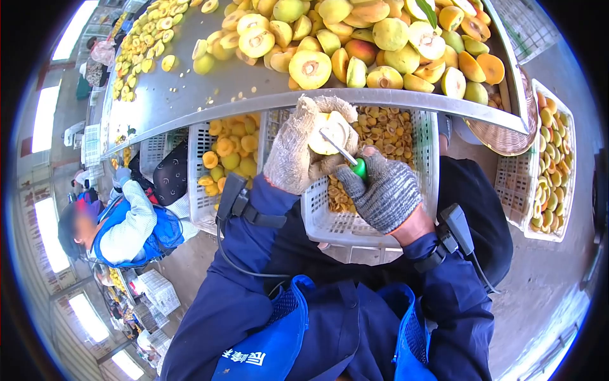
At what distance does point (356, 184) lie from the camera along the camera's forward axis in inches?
9.19

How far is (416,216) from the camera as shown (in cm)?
22.8

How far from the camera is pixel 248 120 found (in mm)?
607

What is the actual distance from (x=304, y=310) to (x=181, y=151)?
74.1 centimetres

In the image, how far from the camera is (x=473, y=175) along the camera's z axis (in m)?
0.381

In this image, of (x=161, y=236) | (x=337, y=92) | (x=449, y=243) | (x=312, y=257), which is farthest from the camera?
(x=161, y=236)

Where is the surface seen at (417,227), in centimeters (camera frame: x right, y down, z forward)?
(13.9, 4.0, 22.4)

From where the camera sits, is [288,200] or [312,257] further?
[312,257]

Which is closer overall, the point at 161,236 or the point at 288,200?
the point at 288,200

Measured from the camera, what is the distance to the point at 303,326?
20.3cm

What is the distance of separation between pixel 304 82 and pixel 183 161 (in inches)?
24.66

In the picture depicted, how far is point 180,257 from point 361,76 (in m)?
1.742

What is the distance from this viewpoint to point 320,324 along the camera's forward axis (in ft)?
0.737

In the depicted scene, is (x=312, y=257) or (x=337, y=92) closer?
(x=337, y=92)

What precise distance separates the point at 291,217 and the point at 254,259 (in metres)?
0.150

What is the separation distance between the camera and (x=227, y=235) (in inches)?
12.13

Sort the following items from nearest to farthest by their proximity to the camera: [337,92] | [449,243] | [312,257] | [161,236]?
[449,243]
[337,92]
[312,257]
[161,236]

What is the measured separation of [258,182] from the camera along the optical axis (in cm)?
26.0

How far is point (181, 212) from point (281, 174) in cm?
77.1

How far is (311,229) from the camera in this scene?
1.813 ft

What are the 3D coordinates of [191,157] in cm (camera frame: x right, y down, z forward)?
(-46.4, -15.5, 65.2)

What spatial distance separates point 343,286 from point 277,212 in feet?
0.531

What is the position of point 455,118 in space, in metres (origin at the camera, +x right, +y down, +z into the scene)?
(0.533, -0.288, 0.524)
